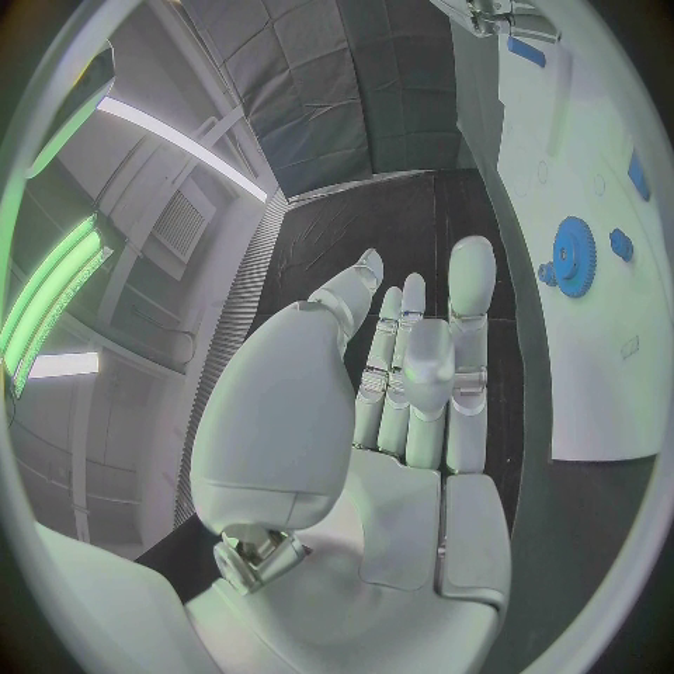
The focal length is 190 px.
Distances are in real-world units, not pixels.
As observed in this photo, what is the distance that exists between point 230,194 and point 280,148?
4.289 feet

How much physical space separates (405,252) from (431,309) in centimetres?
26.7

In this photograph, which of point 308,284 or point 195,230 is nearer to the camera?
point 308,284

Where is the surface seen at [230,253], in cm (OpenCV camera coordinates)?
(-101.6, -63.5, 153.8)

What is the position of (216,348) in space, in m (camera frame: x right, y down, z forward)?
(-0.856, 0.057, 1.162)

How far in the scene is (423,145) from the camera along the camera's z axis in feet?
2.677

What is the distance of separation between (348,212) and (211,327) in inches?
46.37

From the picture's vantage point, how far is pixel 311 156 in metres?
1.029

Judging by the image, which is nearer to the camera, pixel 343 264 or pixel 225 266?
pixel 343 264

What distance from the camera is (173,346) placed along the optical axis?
1276 millimetres

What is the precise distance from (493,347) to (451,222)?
49.8cm

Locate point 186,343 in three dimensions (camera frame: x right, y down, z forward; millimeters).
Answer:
(-1253, 30, 1252)

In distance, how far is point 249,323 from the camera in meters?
1.102

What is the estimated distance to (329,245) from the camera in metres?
1.027

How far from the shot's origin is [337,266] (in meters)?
0.942

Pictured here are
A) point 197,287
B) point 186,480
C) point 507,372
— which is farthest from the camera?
point 197,287

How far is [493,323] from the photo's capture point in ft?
1.888

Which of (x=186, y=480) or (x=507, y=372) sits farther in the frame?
(x=186, y=480)

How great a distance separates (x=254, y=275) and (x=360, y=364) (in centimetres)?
99.0

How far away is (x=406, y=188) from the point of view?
93.5 centimetres

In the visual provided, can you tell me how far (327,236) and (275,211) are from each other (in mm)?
816

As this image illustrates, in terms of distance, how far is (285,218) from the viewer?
137.8 cm

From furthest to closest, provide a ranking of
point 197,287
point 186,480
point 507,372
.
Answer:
point 197,287, point 186,480, point 507,372
